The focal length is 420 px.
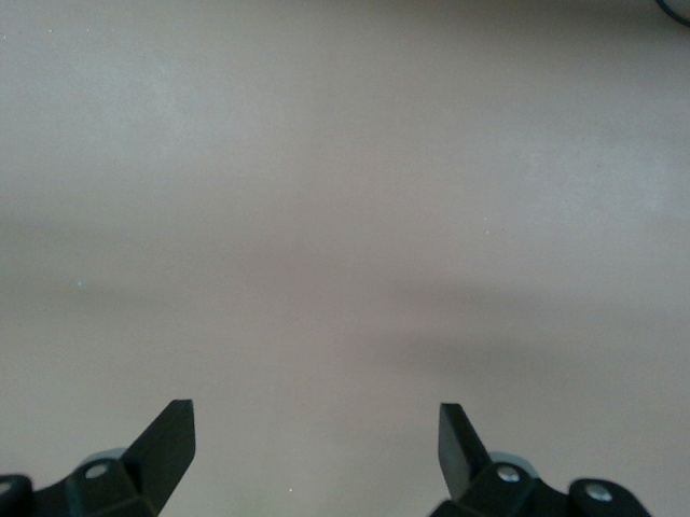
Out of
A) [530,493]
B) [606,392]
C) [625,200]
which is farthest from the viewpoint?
[606,392]

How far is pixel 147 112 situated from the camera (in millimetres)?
523

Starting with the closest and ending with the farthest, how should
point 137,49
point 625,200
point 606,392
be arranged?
1. point 137,49
2. point 625,200
3. point 606,392

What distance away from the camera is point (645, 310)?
0.591m

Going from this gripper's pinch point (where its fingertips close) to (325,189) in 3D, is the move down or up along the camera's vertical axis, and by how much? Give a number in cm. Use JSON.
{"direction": "up", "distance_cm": 15.3}

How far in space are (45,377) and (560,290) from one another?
0.731 metres

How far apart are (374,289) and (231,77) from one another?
33.0cm

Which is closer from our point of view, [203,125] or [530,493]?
[530,493]

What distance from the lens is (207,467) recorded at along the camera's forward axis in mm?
613

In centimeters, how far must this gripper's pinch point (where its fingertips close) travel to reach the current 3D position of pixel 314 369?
44.0

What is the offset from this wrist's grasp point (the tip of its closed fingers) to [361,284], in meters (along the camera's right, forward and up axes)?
(0.030, 0.409, 0.026)

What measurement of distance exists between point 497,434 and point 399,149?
43.8cm

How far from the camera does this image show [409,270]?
57.1 centimetres

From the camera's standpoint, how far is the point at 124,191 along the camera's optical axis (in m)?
0.539

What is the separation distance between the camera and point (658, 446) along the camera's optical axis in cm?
62.5

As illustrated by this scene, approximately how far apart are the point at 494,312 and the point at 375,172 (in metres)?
0.256

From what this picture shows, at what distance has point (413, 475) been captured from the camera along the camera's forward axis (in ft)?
2.050

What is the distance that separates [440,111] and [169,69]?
34.4 centimetres

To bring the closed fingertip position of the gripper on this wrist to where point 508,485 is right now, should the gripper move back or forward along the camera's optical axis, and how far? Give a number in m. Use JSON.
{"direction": "back", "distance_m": 0.065}

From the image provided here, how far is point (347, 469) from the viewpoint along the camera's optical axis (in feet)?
2.034

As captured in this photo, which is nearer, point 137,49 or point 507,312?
point 137,49

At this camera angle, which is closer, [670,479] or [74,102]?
[74,102]

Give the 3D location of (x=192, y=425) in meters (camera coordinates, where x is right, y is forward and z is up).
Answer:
(-0.061, 0.164, -0.066)

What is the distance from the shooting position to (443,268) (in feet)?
1.875

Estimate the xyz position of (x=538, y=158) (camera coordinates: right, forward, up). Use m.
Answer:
(0.252, 0.549, 0.134)

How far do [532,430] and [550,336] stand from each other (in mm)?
147

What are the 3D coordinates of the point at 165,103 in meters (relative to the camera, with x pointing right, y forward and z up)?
(-0.230, 0.522, 0.197)
